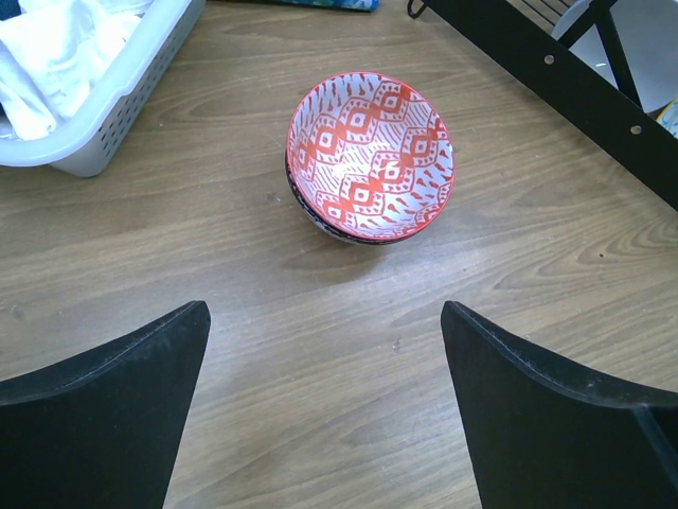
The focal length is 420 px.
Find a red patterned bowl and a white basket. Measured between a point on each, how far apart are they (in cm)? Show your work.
Red patterned bowl: at (371, 161), depth: about 32.2 cm
White basket: at (92, 129), depth: about 21.6 cm
Difference across the image: about 15.4 cm
Depth difference = 32.2 - 21.6 = 10.6 cm
Distance = sqrt(difference across the image^2 + depth difference^2) = sqrt(15.4^2 + 10.6^2) = 18.7 cm
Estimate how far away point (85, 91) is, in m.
0.230
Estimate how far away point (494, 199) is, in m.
0.374
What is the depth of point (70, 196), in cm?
30.5
